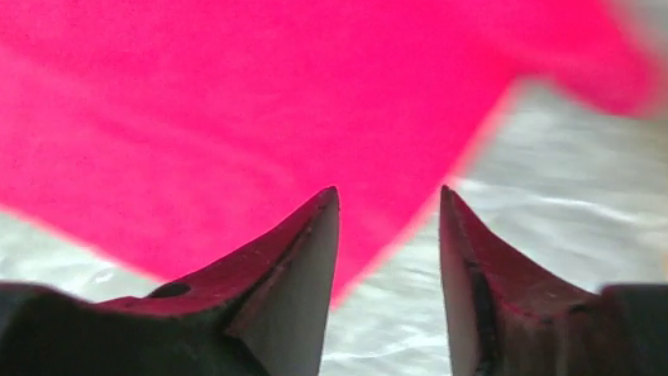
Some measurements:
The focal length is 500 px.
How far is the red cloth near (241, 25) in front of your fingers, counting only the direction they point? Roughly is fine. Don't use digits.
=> Nine centimetres
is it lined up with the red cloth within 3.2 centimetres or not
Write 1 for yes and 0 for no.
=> 0
